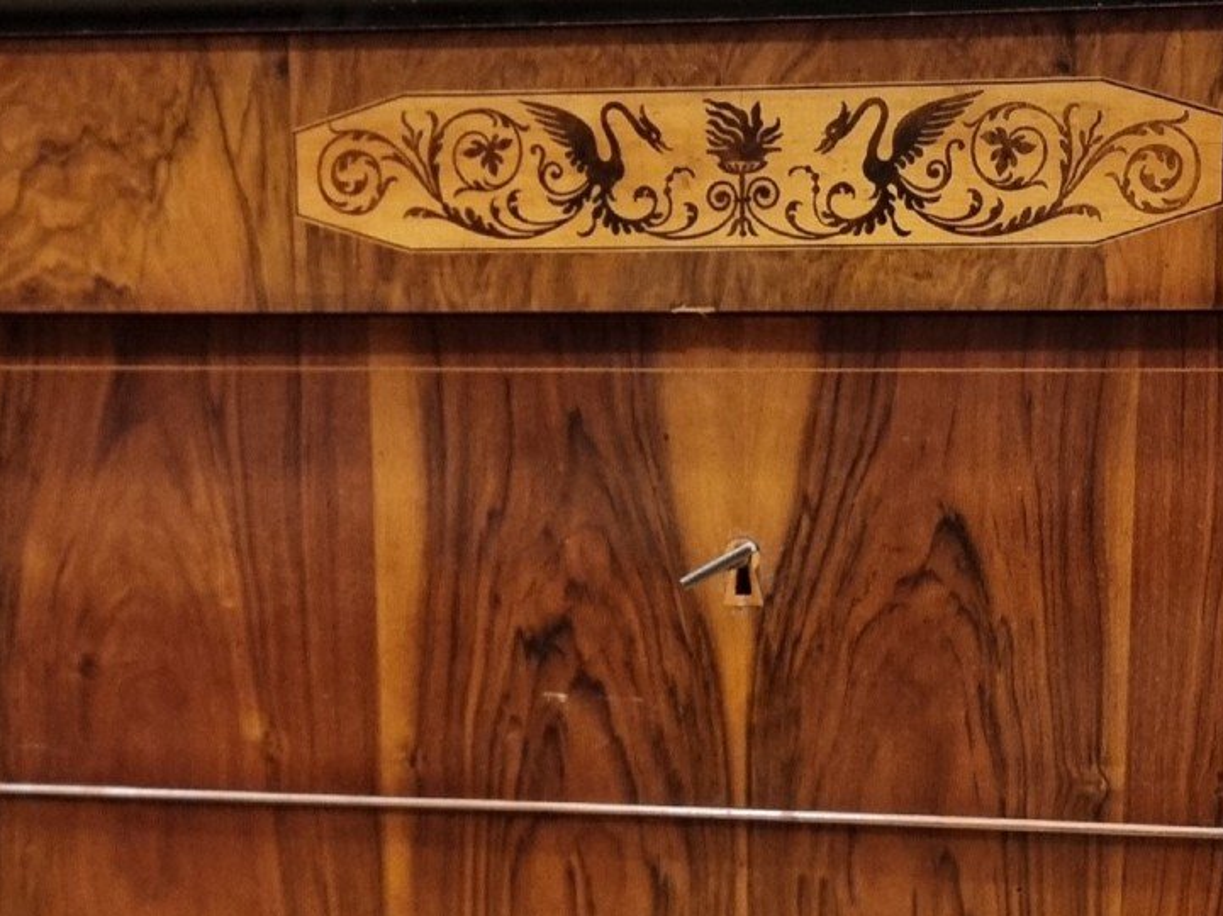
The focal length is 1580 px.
how far is the scrolling foliate ornament at [767, 170] from the spot at [955, 806] in real life
Measure in centimetres. Tell me briefly.
=> Looks like 31.7 centimeters.
Find the depth of the scrolling foliate ornament at [767, 170]. Measure in centimetres. Tell me briefly.
=> Close to 71.4 centimeters.
How far is the spot at [211, 653] from where the picture was taken? Measure in centimetres. Tell me briefly.
=> It's 79.2 centimeters away.
What's the depth to the spot at [988, 667]? Measure in centimetres. Tell me briefly.
=> The spot at [988, 667] sits about 76.6 centimeters away.
How far off is the spot at [955, 806] from whoever took this picture? Measure in centimetres. Tell me briefly.
=> I'd estimate 77.6 centimeters.
Is the spot at [660, 297] nearer than 30 centimeters to the camera or not?
=> nope
